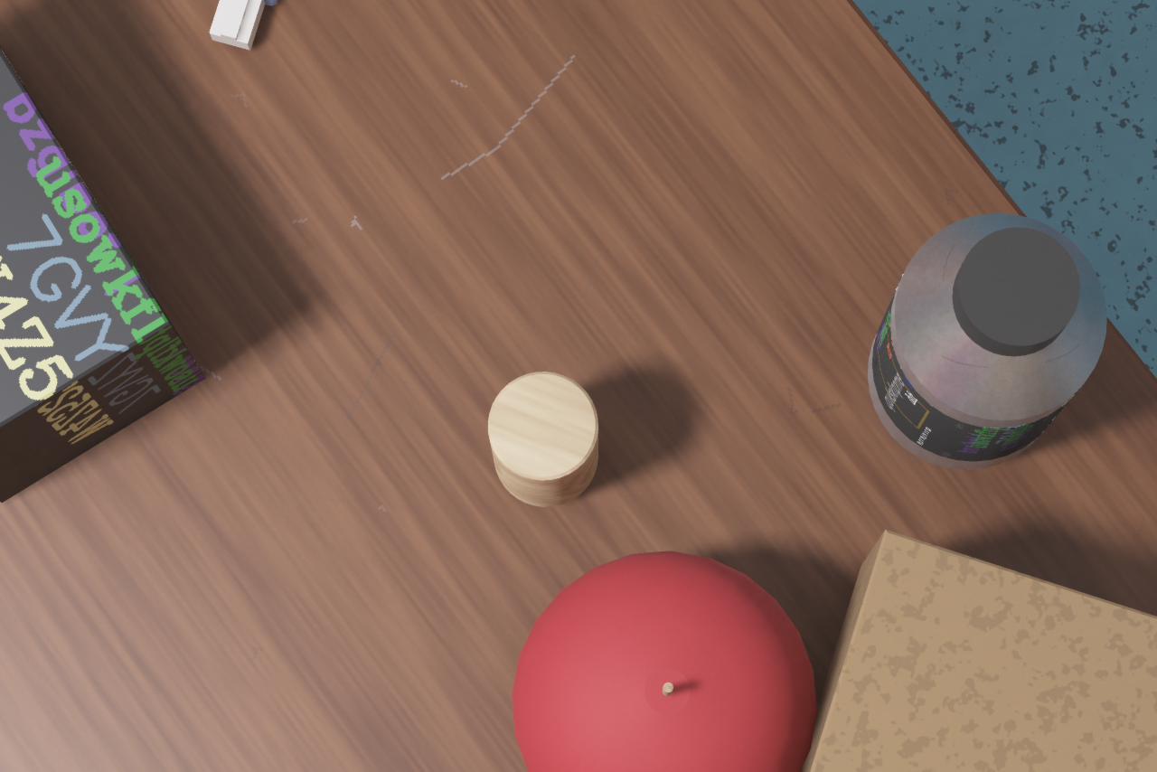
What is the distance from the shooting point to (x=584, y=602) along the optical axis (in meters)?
0.77

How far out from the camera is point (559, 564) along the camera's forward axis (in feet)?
2.73

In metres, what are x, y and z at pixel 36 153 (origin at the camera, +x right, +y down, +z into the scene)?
(-0.142, -0.061, 0.780)

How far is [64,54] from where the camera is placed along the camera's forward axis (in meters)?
0.86

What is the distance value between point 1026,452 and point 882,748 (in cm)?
12.4

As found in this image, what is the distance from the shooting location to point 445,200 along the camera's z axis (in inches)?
33.61

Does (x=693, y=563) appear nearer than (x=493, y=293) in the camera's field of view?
Yes

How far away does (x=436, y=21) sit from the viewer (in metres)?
0.86

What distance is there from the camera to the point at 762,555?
83.4cm

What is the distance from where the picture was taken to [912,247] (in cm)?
85.0

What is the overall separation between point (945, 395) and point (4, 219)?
24.8cm

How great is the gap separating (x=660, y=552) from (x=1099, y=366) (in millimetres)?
146

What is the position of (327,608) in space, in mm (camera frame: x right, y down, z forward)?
(-70, 62, 832)

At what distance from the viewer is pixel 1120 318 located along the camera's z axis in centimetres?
168.6

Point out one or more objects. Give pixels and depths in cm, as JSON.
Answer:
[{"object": "cylinder", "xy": [544, 438], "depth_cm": 79.1}]

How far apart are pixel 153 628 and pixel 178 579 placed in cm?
1.5

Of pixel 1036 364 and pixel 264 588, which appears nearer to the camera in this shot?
pixel 1036 364

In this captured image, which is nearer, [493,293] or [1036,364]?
[1036,364]
